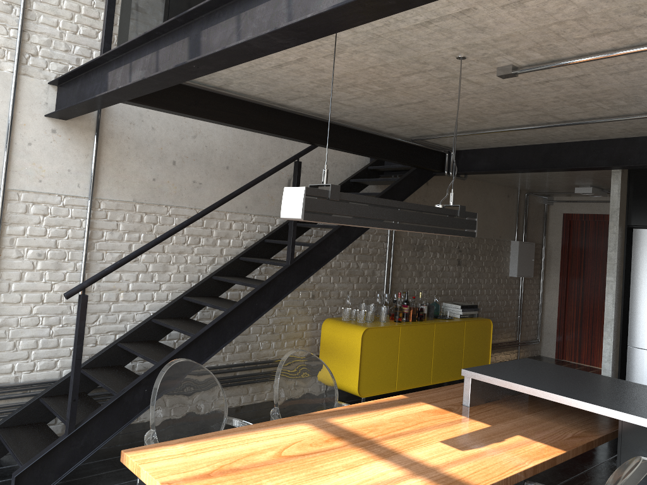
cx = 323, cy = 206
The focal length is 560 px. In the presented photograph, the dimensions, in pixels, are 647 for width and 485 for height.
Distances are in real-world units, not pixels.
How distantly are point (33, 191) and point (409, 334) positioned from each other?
3.59 metres

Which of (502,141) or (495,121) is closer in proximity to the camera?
(495,121)

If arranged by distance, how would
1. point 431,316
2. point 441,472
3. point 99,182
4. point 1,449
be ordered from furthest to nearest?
point 431,316
point 99,182
point 1,449
point 441,472

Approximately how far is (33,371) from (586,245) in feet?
24.5

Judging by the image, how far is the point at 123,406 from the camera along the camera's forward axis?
3.37 meters

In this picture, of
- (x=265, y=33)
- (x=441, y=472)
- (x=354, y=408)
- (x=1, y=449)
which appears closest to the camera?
(x=265, y=33)

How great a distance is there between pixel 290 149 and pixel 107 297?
2.13 m

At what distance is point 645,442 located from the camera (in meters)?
2.32

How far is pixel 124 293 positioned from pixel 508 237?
559 centimetres

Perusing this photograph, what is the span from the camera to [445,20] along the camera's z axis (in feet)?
7.37

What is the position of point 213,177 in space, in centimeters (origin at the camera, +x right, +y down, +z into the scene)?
(-95, -25, 480)

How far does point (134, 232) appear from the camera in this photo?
4.35 m

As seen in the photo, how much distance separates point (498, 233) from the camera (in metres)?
7.81

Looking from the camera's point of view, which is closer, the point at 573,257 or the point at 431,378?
the point at 431,378

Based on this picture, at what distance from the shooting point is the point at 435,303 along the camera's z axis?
6.29 m

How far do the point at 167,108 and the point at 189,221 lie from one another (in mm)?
735

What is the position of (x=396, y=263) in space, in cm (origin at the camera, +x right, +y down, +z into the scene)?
(83, 65, 640)

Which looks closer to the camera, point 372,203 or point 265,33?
point 265,33

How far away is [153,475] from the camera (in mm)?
1866

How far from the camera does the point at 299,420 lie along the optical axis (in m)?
2.53

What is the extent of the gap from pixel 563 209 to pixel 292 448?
7525 mm

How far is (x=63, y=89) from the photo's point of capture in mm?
3845

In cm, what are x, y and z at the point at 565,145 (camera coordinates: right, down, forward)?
(193, -48, 447)
